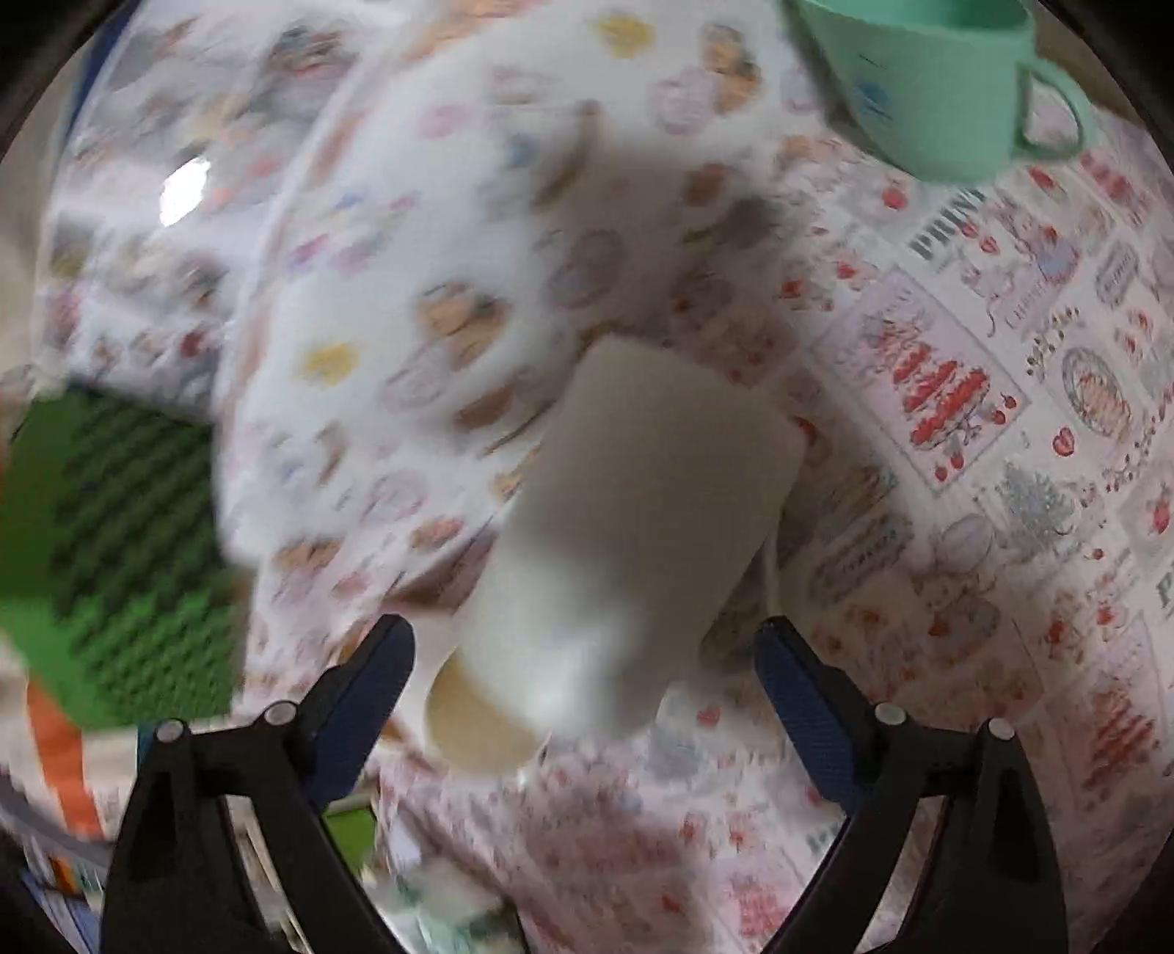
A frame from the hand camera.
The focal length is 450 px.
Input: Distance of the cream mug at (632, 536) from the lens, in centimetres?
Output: 11.7 centimetres or so.
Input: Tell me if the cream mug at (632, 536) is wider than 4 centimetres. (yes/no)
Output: yes
